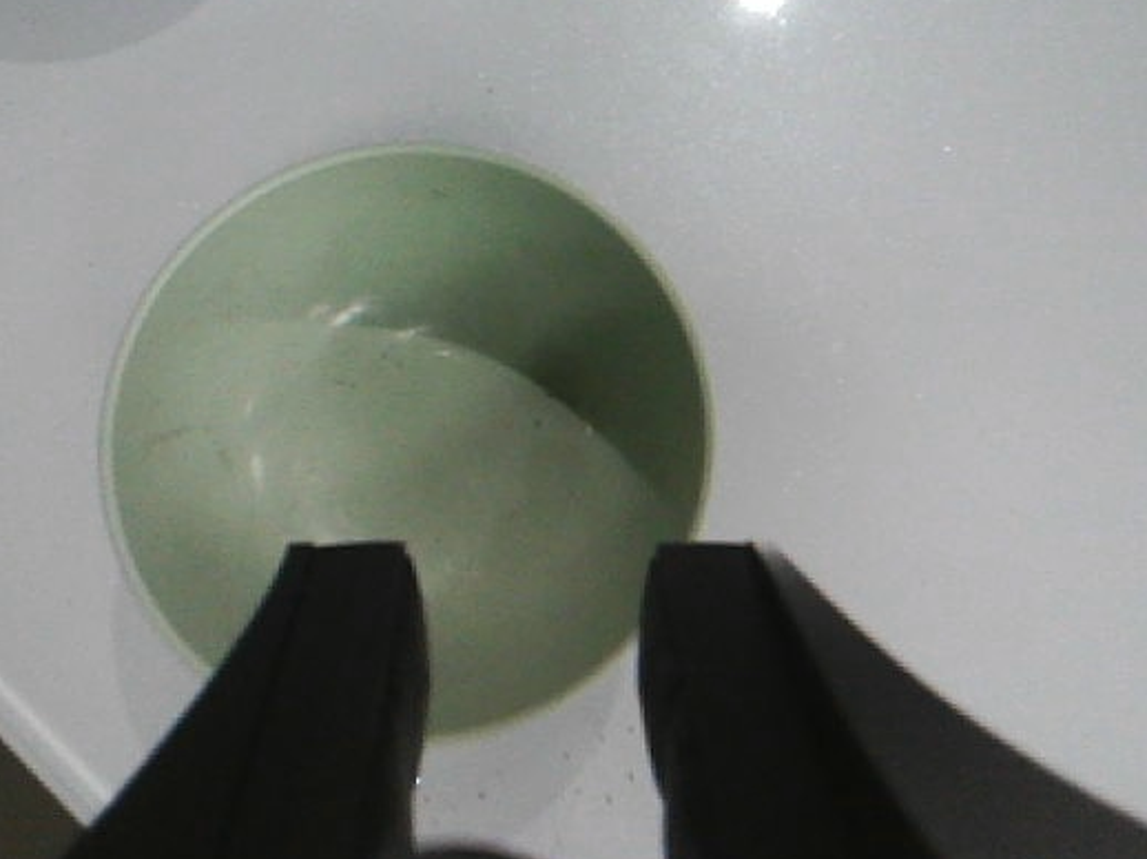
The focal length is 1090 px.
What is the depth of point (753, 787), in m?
0.079
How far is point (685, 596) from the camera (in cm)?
10.1
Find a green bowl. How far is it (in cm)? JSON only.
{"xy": [408, 346], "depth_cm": 28.2}
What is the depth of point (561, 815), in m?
0.275
